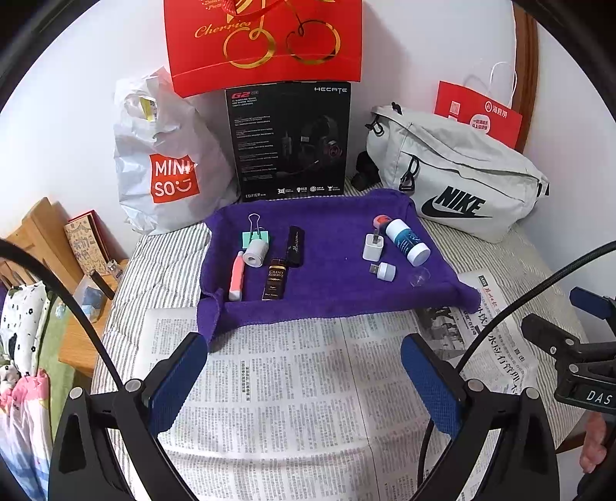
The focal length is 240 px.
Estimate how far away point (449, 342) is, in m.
0.251
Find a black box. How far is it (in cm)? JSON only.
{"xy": [289, 129], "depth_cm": 35.9}
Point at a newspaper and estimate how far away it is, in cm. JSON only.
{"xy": [298, 409], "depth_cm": 21.2}
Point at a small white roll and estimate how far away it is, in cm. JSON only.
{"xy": [255, 253], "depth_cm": 32.3}
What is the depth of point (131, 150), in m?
0.275
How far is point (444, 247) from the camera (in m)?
0.367
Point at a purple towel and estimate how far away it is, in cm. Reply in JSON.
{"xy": [334, 282], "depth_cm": 31.7}
